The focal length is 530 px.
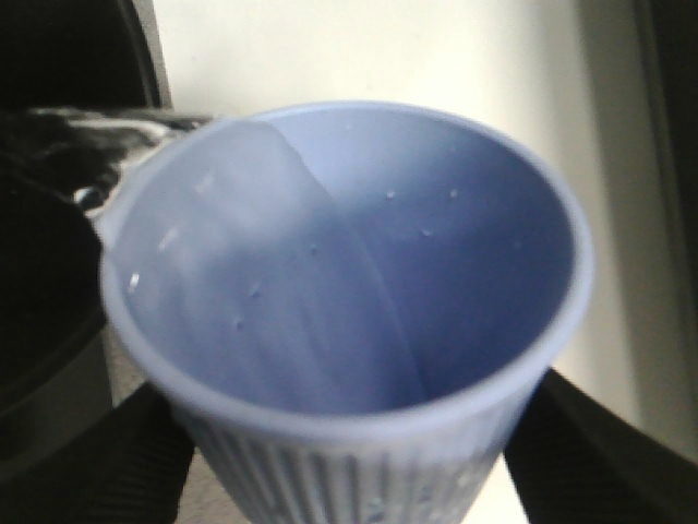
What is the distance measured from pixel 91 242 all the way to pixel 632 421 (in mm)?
318

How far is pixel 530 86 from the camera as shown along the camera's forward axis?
0.326 m

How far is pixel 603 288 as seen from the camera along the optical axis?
327 millimetres

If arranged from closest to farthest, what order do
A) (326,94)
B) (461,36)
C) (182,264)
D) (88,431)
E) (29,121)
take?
1. (88,431)
2. (182,264)
3. (29,121)
4. (461,36)
5. (326,94)

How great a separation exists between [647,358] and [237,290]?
286 mm

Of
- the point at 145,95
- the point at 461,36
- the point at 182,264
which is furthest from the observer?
the point at 461,36

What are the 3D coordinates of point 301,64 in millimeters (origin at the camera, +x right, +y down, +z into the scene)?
(-36, -131, 379)

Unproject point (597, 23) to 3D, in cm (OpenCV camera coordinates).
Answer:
(14.0, -13.0, 30.9)

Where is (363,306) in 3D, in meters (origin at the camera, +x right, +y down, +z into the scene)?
(0.003, 0.015, 0.146)

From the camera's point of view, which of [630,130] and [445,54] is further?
[445,54]

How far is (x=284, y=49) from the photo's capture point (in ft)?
1.253

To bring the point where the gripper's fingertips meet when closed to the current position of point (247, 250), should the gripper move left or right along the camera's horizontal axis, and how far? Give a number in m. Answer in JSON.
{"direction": "left", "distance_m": 0.025}

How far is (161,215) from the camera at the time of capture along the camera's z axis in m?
0.103

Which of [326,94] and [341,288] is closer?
[341,288]

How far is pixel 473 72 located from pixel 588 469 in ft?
0.981

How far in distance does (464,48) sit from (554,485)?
300 mm

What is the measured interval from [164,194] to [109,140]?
0.139ft

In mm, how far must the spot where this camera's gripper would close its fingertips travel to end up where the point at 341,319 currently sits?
32

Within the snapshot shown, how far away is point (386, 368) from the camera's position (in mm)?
153

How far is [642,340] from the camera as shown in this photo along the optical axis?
32.0 centimetres

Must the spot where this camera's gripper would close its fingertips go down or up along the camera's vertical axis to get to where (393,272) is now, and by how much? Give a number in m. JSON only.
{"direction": "up", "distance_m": 0.026}

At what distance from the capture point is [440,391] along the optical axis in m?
0.147

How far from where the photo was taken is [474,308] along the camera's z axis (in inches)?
4.88

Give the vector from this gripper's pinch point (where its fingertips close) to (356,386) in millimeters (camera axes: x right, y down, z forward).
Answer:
(0, 7, 35)

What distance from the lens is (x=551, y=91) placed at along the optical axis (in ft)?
1.059

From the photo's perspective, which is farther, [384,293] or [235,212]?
[384,293]

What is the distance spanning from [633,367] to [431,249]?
25.5 centimetres
